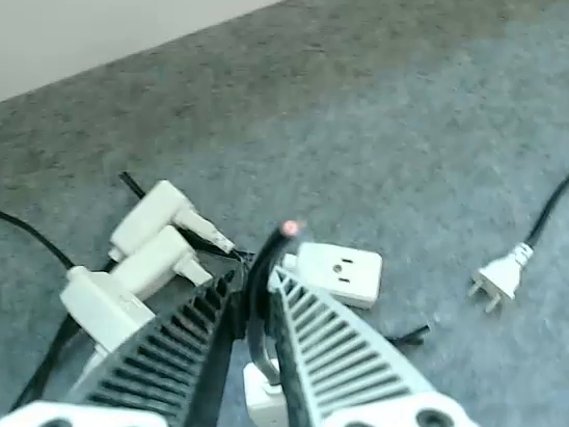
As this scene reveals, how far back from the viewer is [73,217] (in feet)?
0.978

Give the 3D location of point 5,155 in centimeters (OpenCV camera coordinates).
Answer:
(-19.0, -4.0, 31.6)

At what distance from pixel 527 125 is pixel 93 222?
29.1 cm

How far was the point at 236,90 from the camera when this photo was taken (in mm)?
330

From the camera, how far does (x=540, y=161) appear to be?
30.5cm

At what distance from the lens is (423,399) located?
0.079 metres

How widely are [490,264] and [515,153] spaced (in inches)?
3.32

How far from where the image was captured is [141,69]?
339mm

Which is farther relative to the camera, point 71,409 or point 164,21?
point 164,21

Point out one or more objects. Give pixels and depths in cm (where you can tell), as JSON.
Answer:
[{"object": "white rectangular outlet socket", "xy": [342, 272], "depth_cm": 26.1}, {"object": "small white socket block", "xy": [265, 399]}]

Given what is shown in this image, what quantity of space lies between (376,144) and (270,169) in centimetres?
7.3

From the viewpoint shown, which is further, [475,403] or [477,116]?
[477,116]

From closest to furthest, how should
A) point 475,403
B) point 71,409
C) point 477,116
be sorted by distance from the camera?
1. point 71,409
2. point 475,403
3. point 477,116

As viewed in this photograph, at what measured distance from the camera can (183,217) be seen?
0.266 metres

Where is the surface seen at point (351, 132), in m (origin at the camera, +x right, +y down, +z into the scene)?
(0.045, -0.055, 0.316)

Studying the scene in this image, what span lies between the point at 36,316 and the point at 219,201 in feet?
0.417

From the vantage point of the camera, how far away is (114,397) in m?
0.083

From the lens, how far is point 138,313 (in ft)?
0.789
